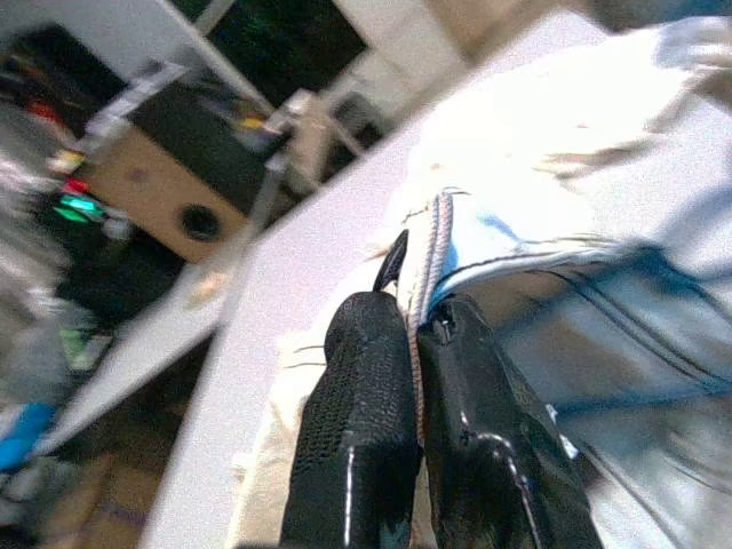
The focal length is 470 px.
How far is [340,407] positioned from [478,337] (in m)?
0.02

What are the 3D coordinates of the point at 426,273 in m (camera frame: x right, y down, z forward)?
(0.010, -0.001, 0.084)

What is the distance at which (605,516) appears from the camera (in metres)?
0.22

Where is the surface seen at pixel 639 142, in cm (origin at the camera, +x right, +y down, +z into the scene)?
(22.1, -11.0, 37.6)

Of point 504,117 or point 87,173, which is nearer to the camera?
point 504,117

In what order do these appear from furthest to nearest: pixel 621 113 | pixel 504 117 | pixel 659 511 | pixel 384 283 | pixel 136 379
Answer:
pixel 136 379 > pixel 504 117 > pixel 621 113 > pixel 659 511 > pixel 384 283

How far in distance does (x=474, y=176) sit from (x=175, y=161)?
744 mm

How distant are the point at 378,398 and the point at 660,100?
1.440 ft

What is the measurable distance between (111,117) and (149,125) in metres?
0.10

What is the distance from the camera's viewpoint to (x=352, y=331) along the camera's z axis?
7.4 cm

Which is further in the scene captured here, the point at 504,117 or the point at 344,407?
the point at 504,117

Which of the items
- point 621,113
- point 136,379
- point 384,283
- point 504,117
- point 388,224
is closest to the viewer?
point 384,283

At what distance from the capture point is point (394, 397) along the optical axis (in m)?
0.06

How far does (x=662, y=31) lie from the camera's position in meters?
0.47

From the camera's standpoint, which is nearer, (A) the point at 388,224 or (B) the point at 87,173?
(A) the point at 388,224

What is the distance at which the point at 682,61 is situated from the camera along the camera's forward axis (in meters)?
0.41

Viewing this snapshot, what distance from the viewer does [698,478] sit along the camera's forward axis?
0.21 metres

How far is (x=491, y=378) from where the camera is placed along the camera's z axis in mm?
65

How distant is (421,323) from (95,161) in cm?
111.5

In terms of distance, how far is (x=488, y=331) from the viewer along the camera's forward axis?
7.6 cm

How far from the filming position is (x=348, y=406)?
0.201 feet

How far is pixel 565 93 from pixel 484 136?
8.8cm

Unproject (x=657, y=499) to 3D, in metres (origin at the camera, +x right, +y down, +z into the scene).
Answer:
(0.135, 0.104, 0.217)
